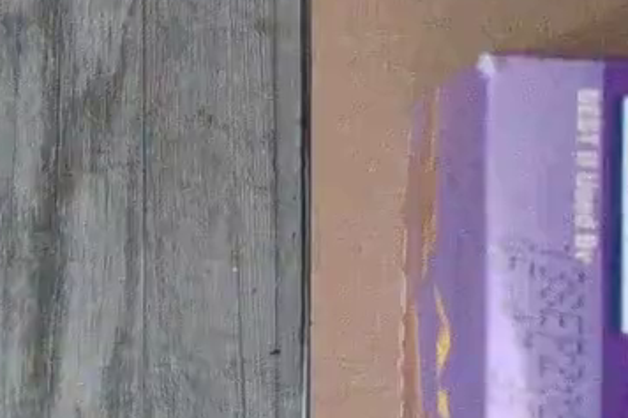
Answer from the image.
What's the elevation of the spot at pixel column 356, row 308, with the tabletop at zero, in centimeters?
approx. 0.0 centimetres

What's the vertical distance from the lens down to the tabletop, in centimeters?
approx. 31.5 centimetres

